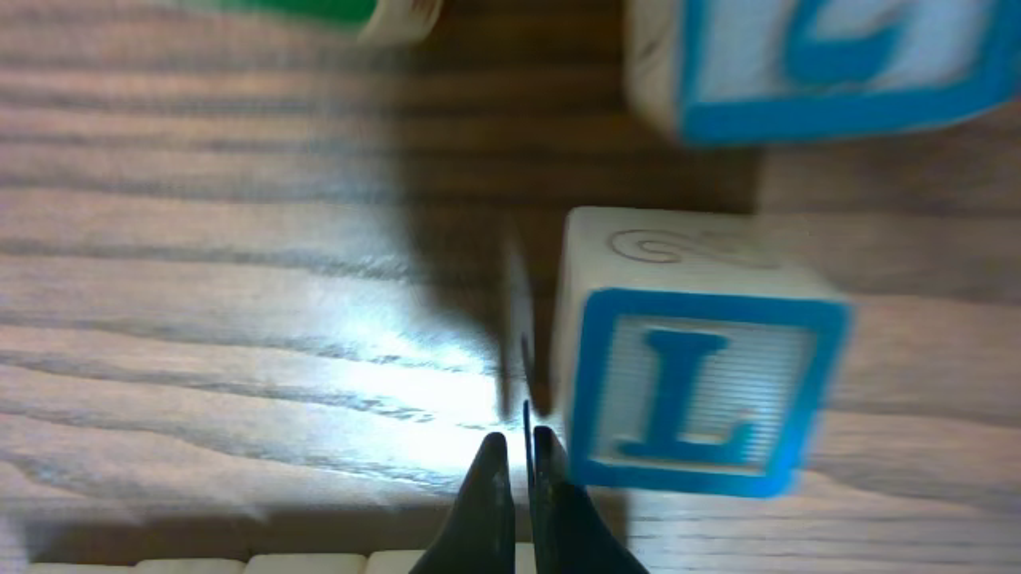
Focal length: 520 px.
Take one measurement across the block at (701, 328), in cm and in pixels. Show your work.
Physical size ≈ 4.1 cm
Edges: (689, 490), (710, 213)
Size in pixels = sqrt((710 - 689)^2 + (490 - 213)^2) = 278 px
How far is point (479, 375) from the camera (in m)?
0.100
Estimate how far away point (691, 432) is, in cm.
6.5
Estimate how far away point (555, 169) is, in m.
0.082
